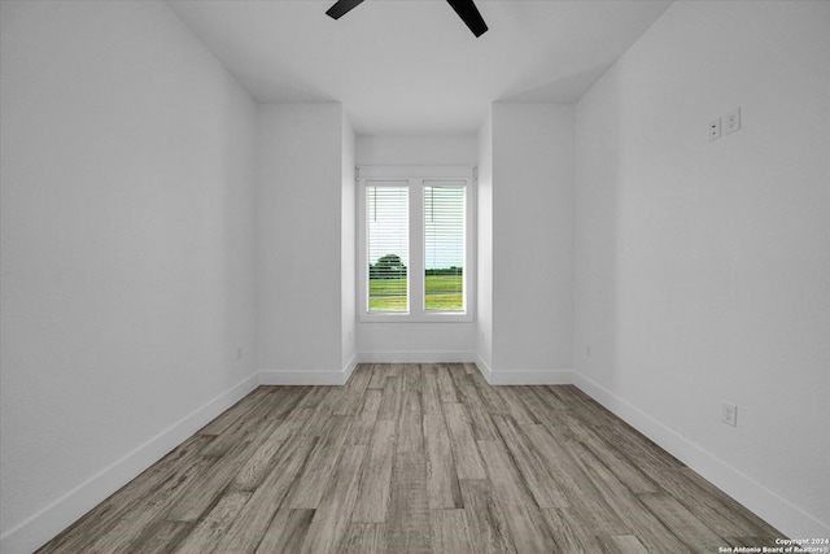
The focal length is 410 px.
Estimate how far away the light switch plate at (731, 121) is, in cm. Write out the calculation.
Opposite edges: (739, 108), (724, 134)
True span ≈ 14.9 cm
Apparent span = √((739 - 724)² + (134 - 108)²) = 30 px
Distance = focal length · true span / apparent span = 410 · 14.9 / 30 = 203.6 cm
